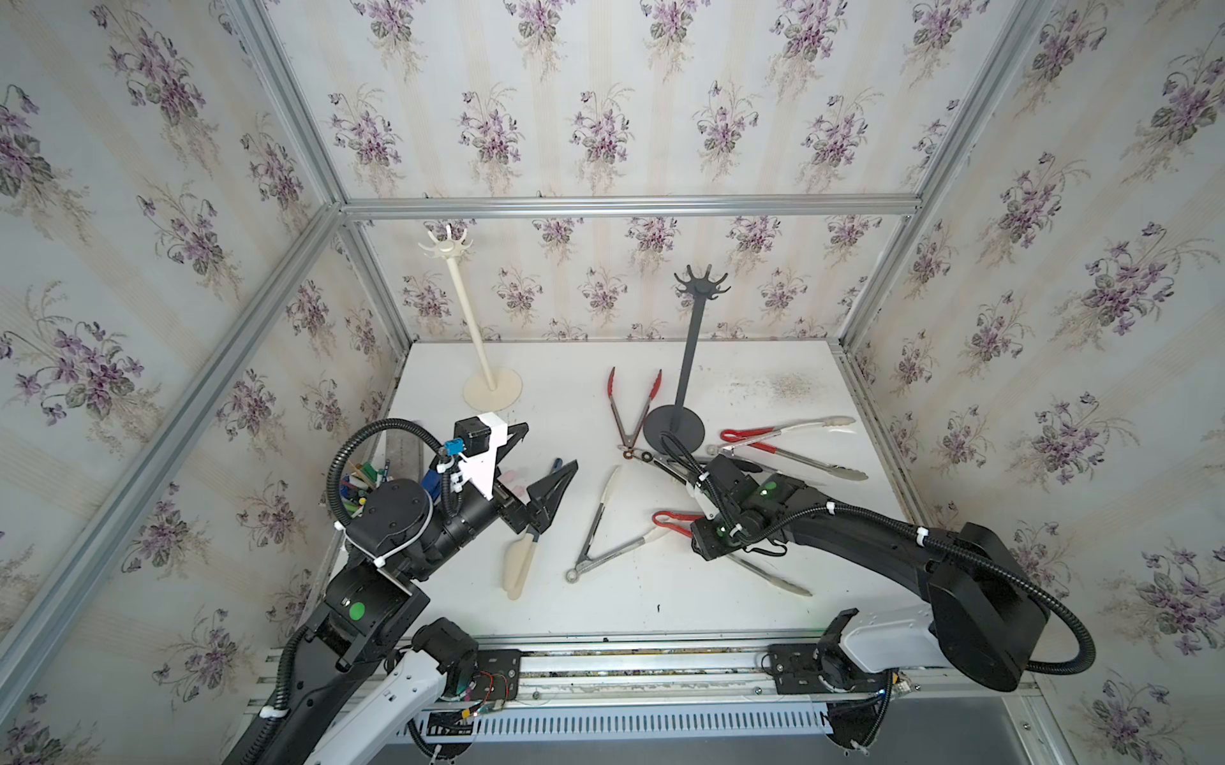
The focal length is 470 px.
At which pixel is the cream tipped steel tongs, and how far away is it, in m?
(584, 561), 0.851 m
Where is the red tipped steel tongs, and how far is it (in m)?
(628, 439), 1.024 m
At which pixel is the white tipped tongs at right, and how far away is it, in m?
(827, 423), 1.067 m
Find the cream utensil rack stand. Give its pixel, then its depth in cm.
(490, 391), 111.8 cm
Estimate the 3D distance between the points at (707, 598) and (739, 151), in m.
0.855
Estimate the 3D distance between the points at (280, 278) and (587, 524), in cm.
69.0
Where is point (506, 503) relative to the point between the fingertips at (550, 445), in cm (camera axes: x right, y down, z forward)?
-3.5, 5.1, -9.0
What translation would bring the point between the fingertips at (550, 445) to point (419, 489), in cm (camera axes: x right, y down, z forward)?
-10.3, 2.3, -14.9
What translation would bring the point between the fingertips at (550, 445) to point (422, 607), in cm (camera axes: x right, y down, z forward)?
-11.5, 15.1, -11.6
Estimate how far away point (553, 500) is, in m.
0.551
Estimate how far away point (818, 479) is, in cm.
98.1
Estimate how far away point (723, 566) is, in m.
0.862
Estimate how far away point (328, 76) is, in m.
0.797
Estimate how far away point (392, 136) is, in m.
0.880
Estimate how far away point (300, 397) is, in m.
0.869
